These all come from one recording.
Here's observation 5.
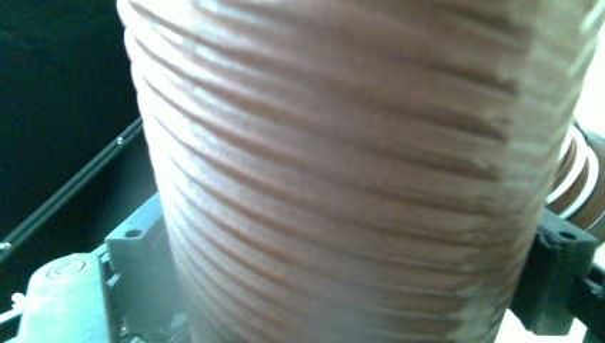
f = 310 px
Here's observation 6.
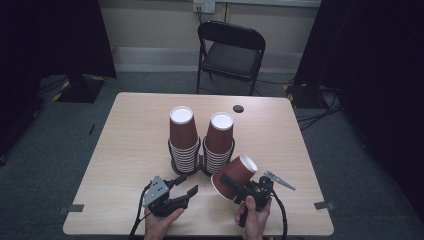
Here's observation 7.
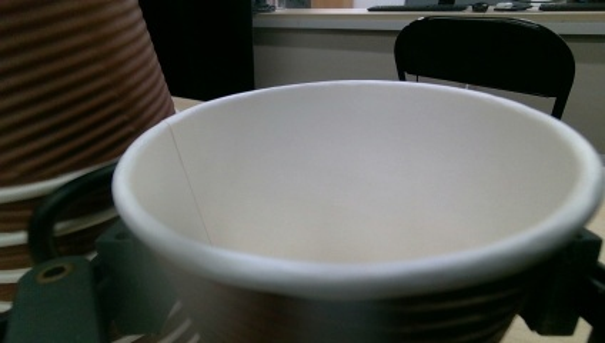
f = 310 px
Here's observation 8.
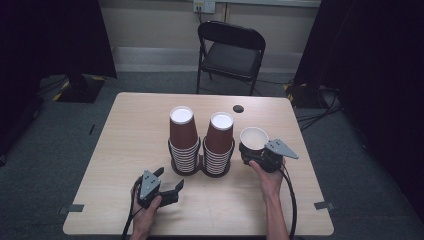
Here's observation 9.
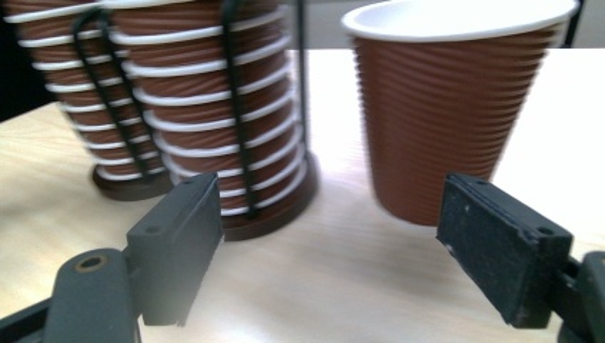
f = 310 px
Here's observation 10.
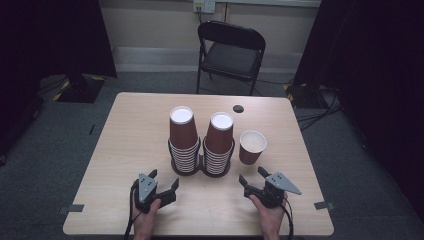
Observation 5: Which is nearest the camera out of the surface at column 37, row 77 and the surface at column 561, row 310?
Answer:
The surface at column 561, row 310
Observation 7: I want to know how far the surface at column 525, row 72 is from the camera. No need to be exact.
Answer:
75 cm
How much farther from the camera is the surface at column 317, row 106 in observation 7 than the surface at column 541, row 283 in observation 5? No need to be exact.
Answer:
5 cm
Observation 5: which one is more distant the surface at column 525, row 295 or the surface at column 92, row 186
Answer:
The surface at column 92, row 186
